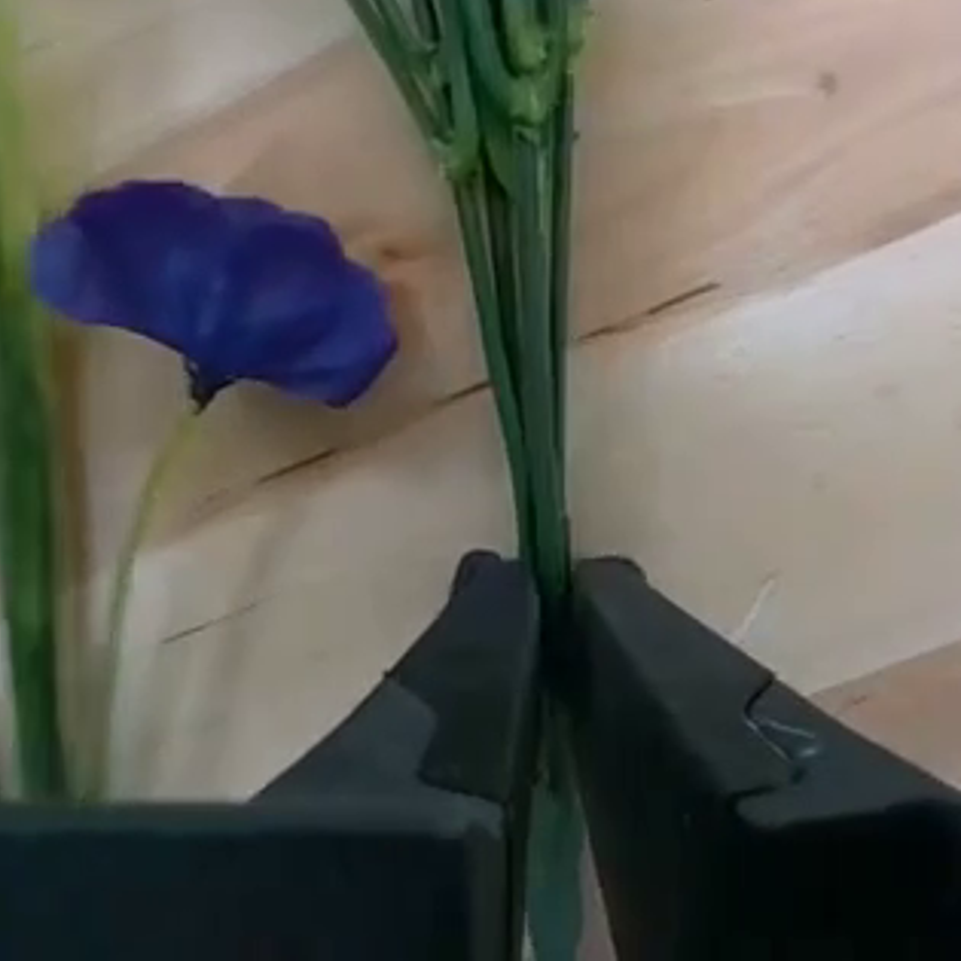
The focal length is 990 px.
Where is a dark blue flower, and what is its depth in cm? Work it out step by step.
Location: (224, 276)
Opposite edges: (33, 260), (394, 336)
Size in pixels = √((394 − 33)² + (336 − 260)²) = 369 px
Physical size ≈ 3.8 cm
Depth = focal length × physical size / size in pixels = 990 × 3.8 / 369 = 10.2 cm
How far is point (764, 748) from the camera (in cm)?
6.4
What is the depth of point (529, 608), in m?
0.090
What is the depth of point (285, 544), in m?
0.112
